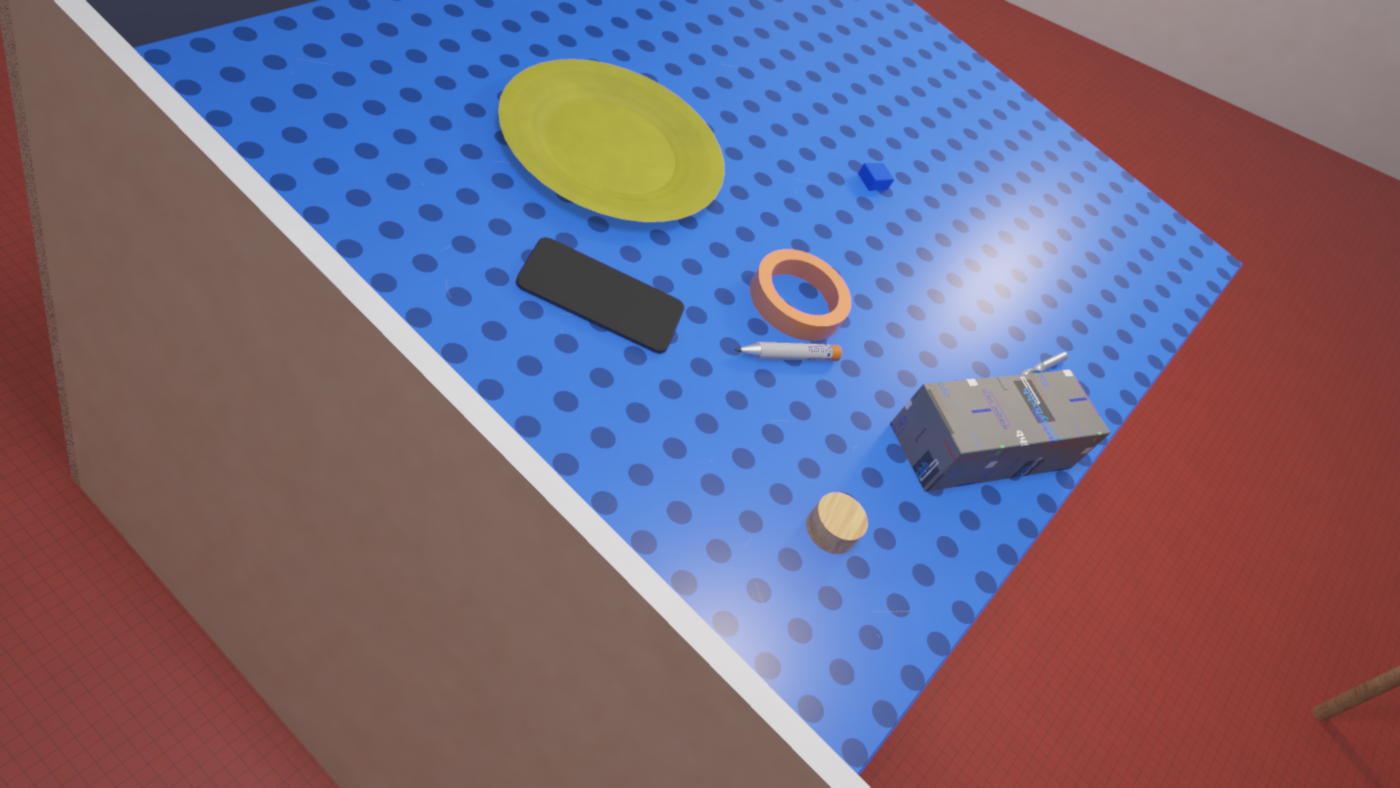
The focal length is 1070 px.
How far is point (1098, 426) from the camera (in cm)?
105.9
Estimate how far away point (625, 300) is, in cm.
101.7
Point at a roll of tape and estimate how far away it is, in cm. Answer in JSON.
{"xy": [786, 313], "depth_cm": 106.2}
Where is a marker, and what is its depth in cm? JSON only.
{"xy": [792, 351], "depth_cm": 104.7}
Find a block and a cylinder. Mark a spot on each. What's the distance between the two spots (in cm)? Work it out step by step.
Block: pixel (875, 176), depth ≈ 126.9 cm
Cylinder: pixel (836, 523), depth ≈ 92.2 cm
Offset across the image ≈ 38.0 cm
Depth offset = 126.9 − 92.2 = 34.7 cm
Total distance = √(offset across the image² + depth offset²) = √(38.0² + 34.7²) = 51.5 cm
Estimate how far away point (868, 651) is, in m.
0.886
